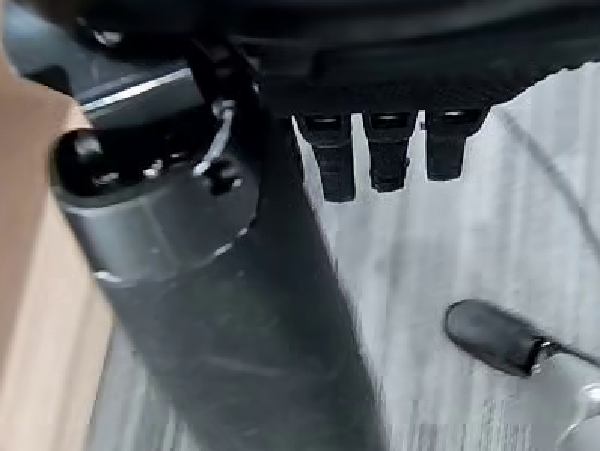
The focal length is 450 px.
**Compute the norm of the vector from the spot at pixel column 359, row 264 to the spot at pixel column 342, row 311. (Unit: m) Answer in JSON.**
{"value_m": 0.551}

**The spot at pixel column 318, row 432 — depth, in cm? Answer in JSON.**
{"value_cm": 7.3}

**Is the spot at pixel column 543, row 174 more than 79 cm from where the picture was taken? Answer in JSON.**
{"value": false}

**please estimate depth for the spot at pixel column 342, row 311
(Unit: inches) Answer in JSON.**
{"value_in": 2.9}

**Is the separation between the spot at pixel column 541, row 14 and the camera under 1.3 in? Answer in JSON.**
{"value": false}

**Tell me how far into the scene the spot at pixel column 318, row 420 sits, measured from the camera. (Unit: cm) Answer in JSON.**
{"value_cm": 7.1}

